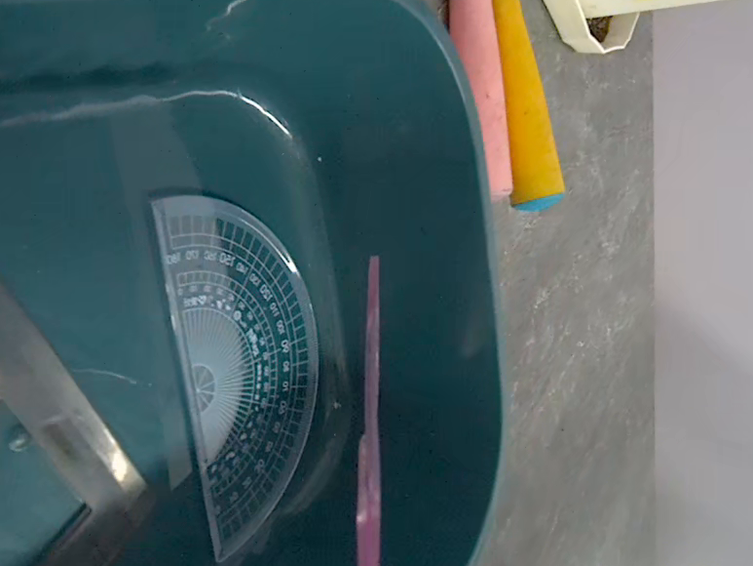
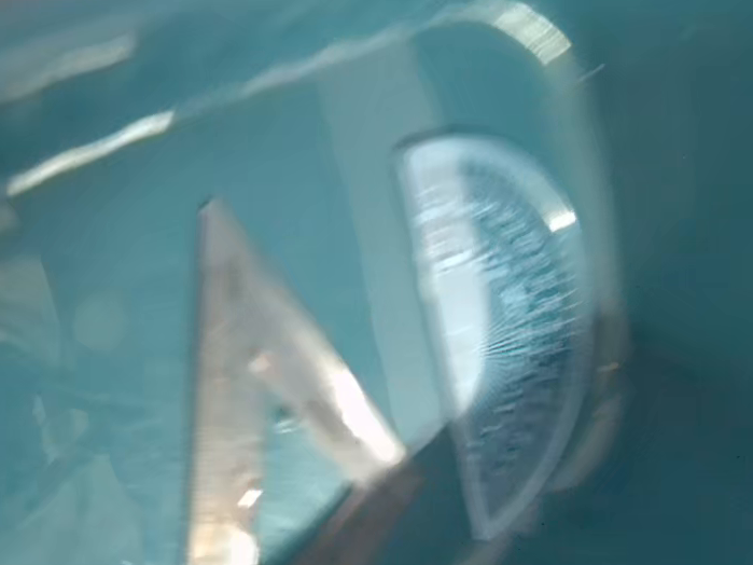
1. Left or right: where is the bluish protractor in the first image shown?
left
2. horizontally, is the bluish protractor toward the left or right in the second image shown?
right
